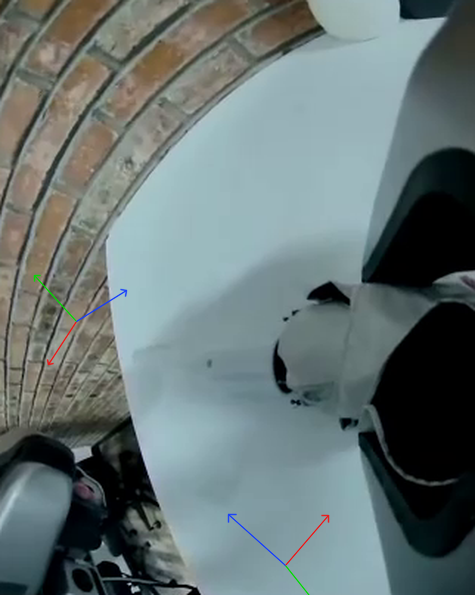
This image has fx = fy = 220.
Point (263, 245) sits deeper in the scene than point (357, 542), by eleven centimetres.
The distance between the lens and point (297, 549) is nine centimetres.
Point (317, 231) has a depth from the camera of sixteen centimetres.
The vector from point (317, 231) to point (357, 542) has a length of twenty-one centimetres.
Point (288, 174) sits nineteen centimetres from the camera.
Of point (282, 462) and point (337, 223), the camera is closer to point (282, 462).
